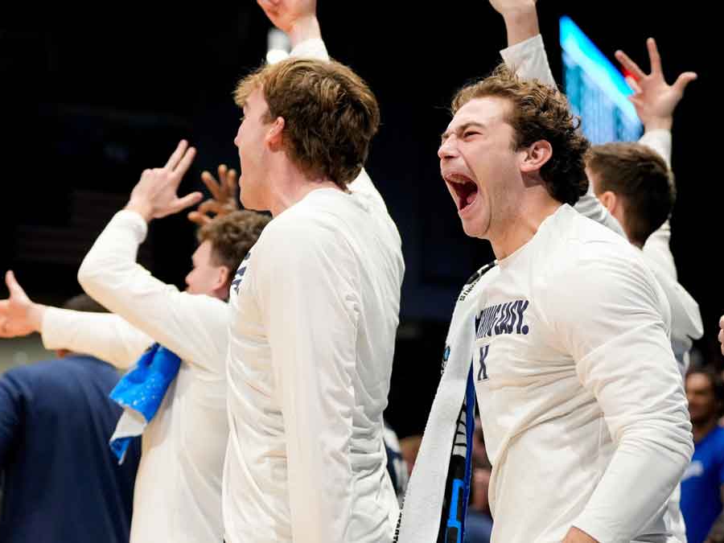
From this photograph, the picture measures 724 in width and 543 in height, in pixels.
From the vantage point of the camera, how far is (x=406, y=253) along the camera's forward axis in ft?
25.0

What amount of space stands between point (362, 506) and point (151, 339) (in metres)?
1.40

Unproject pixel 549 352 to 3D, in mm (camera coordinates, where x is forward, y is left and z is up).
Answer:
(1907, -300, -131)

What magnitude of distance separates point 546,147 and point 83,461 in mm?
2077

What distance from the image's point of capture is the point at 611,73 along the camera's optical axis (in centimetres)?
624

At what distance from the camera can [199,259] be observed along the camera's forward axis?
3157mm

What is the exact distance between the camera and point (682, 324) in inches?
115

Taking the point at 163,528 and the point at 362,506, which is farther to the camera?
the point at 163,528

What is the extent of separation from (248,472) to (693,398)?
2985 millimetres

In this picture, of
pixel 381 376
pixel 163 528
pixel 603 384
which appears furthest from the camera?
pixel 163 528

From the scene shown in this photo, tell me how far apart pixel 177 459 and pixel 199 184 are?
5.69 meters

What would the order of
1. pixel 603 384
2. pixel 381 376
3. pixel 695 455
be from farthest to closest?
pixel 695 455
pixel 381 376
pixel 603 384

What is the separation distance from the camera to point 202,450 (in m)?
2.85

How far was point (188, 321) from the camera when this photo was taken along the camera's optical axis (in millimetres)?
2852

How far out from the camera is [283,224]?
2.15 metres

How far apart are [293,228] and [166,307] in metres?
0.81

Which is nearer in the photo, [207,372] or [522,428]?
[522,428]

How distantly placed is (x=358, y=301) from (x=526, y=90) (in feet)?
1.60

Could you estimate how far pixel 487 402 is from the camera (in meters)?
2.01

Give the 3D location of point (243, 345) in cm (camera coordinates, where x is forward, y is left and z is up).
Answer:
(224, 23, -14)

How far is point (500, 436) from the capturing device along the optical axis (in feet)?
6.46

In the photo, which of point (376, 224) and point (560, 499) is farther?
point (376, 224)

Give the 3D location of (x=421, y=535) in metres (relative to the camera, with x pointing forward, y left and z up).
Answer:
(2.03, -0.10, -0.45)
